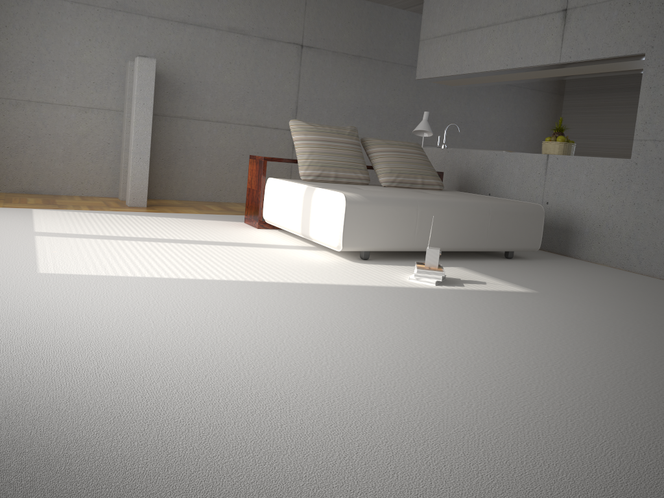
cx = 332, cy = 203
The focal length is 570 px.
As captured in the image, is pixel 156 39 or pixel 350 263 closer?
pixel 350 263

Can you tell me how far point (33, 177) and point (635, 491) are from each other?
22.8 feet

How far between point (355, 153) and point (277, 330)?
3.47m

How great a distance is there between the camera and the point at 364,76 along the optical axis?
8.78 metres

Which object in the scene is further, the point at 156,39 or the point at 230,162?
the point at 230,162

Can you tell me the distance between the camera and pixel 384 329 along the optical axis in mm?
2739

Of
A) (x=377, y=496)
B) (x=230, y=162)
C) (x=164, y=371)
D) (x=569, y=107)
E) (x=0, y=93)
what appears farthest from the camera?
(x=569, y=107)

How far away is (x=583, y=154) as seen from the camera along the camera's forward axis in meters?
10.4

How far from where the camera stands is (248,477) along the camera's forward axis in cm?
141

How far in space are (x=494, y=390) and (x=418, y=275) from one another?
5.76 ft

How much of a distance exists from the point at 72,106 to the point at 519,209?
5.28 metres

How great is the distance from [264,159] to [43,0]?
3459 mm

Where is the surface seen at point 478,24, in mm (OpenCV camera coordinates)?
(1808, -2201, 7056)

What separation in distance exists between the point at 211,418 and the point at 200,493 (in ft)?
1.21

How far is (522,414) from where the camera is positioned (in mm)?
1921

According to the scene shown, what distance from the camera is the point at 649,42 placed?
16.8 ft

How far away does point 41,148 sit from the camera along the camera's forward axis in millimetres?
6828

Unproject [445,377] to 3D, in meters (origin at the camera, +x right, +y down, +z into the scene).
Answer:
(0.43, 0.67, 2.19)

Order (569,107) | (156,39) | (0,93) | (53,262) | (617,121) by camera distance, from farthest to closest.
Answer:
(569,107), (617,121), (156,39), (0,93), (53,262)

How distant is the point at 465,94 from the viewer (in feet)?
31.9

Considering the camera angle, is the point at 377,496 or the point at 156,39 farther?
the point at 156,39

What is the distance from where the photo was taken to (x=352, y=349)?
2.40 m

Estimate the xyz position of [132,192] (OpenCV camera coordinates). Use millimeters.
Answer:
(-2248, -123, 6463)
